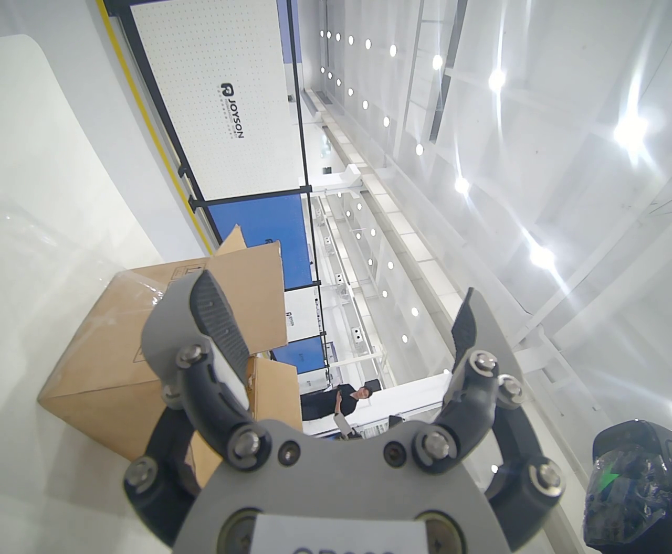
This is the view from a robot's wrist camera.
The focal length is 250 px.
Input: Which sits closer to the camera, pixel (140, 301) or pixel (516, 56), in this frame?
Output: Pixel (140, 301)
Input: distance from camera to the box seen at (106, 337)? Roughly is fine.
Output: 0.3m
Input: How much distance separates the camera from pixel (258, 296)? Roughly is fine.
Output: 0.3m
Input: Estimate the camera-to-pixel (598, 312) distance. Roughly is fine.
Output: 2.4m
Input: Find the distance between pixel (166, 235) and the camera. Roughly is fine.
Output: 1.9m
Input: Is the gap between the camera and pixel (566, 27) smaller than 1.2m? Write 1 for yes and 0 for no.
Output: 0
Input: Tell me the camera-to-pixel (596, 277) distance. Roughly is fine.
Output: 2.4m
